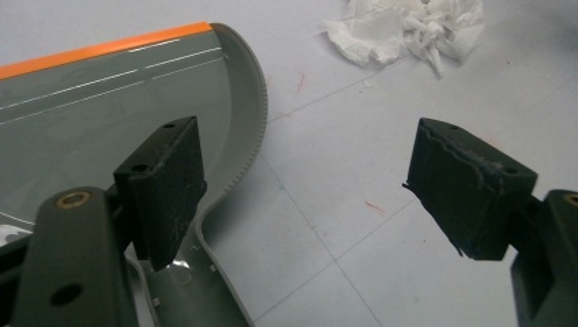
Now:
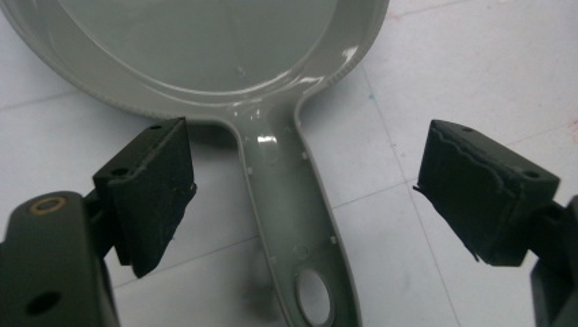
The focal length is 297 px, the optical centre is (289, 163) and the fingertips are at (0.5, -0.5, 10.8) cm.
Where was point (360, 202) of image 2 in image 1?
[295, 295]
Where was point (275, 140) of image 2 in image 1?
[185, 259]
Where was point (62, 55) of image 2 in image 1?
out of view
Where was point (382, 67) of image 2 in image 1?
[285, 159]
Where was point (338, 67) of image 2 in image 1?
[237, 170]
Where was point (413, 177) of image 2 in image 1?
[340, 253]
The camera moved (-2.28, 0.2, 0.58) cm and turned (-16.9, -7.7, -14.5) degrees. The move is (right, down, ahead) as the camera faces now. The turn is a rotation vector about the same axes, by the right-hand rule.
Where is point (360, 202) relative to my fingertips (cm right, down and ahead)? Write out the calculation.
Match in image 1: (295, 295)
Lens distortion: small
Without the rotation = (295, 295) rotated by (16.9, 7.7, 14.5) degrees = (313, 203)
Disparity in x = 313 - 360 = -47 px
Pixels from centre = 313 - 289 = 24 px
Depth = (focal length * move right - pixels from centre * move ahead) / disparity = (297 * (-2.28) - 24 * 0.58) / (-47) = (-677.16 - 13.92) / (-47) = -691.08 / (-47) = 14.7 cm
Right of the camera = (x - centre x) * depth / focal length = (360 - 289) * 14.7 / 297 = 3.5 cm
Down from the camera = (y - centre y) * depth / focal length = (202 - 163) * 14.7 / 297 = 1.9 cm
Offset = (right, down, depth) - fingertips = (3.5, 1.9, 14.7) - (0.5, -0.5, 10.8) = (3.0, 2.4, 3.9) cm
Is that point where the fingertips would close? no
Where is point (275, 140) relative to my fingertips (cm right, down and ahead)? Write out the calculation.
Match in image 1: (185, 259)
Lens distortion: small
Without the rotation = (185, 259) rotated by (16.9, 7.7, 14.5) degrees = (222, 145)
Disparity in x = 222 - 275 = -53 px
Pixels from centre = 222 - 289 = -67 px
Depth = (focal length * move right - pixels from centre * move ahead) / disparity = (297 * (-2.28) - (-67) * 0.58) / (-53) = (-677.16 - (-38.86)) / (-53) = -638.3 / (-53) = 12.0 cm
Right of the camera = (x - centre x) * depth / focal length = (275 - 289) * 12.0 / 297 = -0.6 cm
Down from the camera = (y - centre y) * depth / focal length = (140 - 163) * 12.0 / 297 = -0.9 cm
Offset = (right, down, depth) - fingertips = (-0.6, -0.9, 12.0) - (0.5, -0.5, 10.8) = (-1.1, -0.4, 1.2) cm
Is that point where the fingertips would close? maybe
